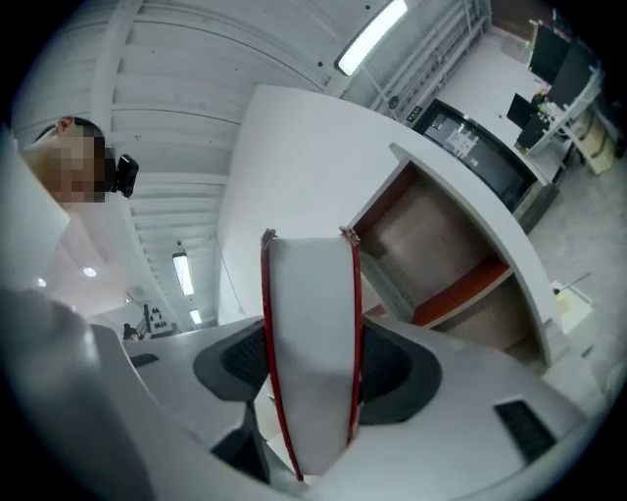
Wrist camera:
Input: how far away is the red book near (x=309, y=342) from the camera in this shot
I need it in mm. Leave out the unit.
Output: 76
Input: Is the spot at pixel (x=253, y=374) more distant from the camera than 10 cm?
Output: No.
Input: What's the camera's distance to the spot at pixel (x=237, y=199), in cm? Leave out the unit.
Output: 124.5
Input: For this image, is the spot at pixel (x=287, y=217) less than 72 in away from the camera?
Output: Yes.
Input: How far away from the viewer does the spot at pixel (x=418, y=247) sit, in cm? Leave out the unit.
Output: 34.9
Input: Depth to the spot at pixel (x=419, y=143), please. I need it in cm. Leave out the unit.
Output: 30.3
